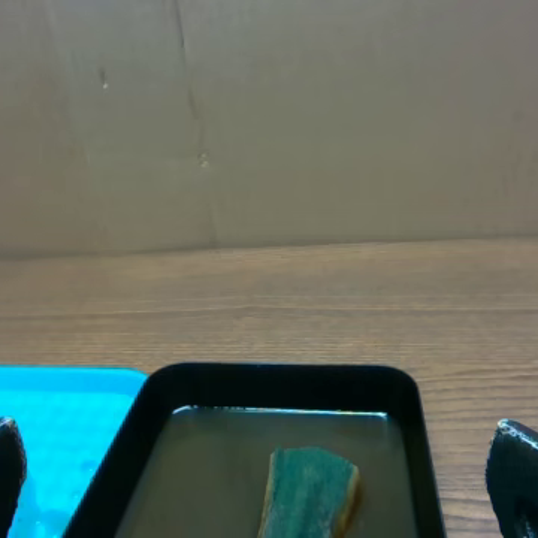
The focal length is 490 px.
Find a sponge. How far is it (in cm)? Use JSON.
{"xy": [314, 478], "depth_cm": 27.0}
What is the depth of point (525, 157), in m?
0.55
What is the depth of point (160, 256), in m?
0.66
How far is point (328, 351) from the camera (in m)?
0.43
